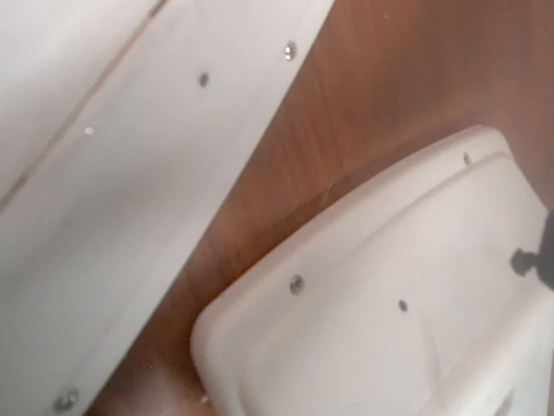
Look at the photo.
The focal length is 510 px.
Between the spot at pixel (413, 256) and the spot at pixel (160, 16), the object deeper in the scene is the spot at pixel (413, 256).
A string stretched from the spot at pixel (23, 67) to the spot at pixel (413, 256) would measure 9 cm.
In camera coordinates, the spot at pixel (430, 312) has a depth of 13 cm.
The estimated depth of the spot at pixel (23, 67) from the camera is 7 cm.
In camera coordinates, the spot at pixel (416, 333) has a depth of 13 cm.
The spot at pixel (435, 53) has a depth from the camera of 14 cm.
From the spot at pixel (438, 274) to the spot at pixel (430, 312) it is 1 cm.
